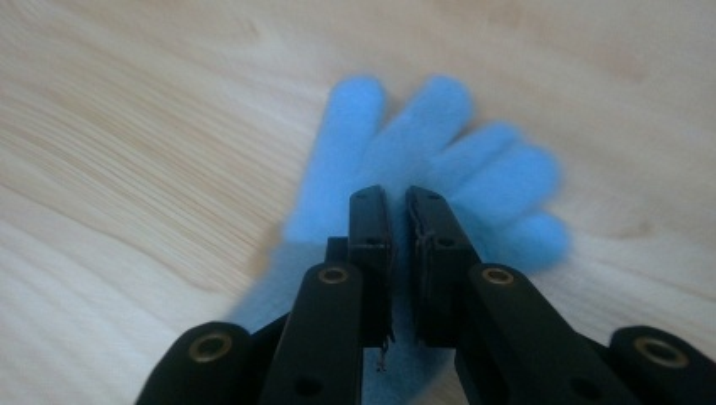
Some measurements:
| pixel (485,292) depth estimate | 0.065 metres |
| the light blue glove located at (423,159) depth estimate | 0.100 metres |
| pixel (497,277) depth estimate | 0.071 metres |
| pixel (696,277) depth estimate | 0.119 metres |
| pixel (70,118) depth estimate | 0.144 metres |
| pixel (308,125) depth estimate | 0.140 metres |
